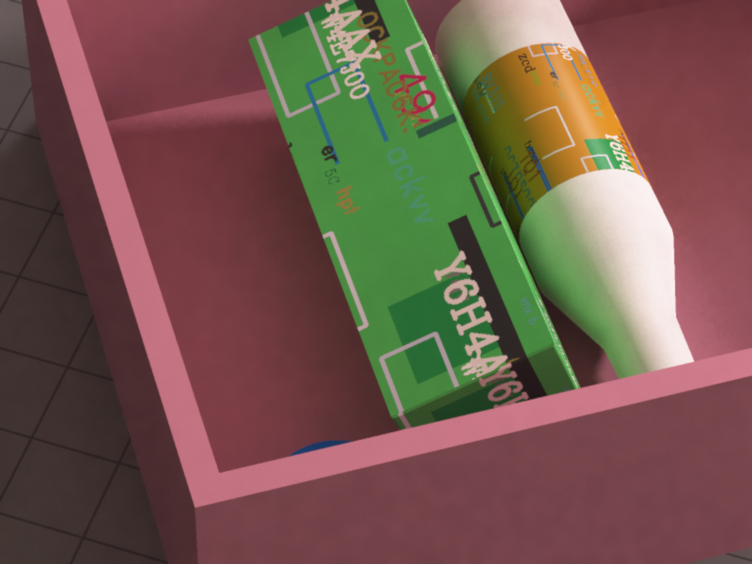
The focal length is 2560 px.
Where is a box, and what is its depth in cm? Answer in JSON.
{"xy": [408, 214], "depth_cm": 100.7}
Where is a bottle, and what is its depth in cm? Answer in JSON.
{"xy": [566, 176], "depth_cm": 105.4}
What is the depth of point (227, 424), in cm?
104.3
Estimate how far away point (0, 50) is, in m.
1.176
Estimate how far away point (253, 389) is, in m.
1.054
